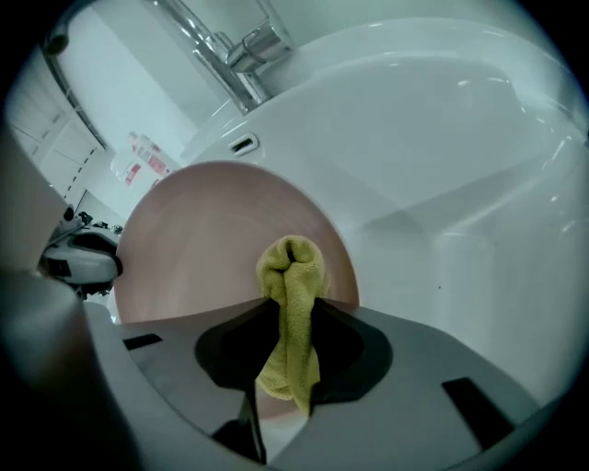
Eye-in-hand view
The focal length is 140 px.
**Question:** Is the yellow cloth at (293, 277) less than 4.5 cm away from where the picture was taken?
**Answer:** no

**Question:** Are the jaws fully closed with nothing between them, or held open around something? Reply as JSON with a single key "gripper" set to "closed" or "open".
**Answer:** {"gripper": "open"}

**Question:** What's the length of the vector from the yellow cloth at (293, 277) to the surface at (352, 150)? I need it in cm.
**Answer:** 10.3

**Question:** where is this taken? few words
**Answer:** at a white sink

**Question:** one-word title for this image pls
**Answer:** Washing

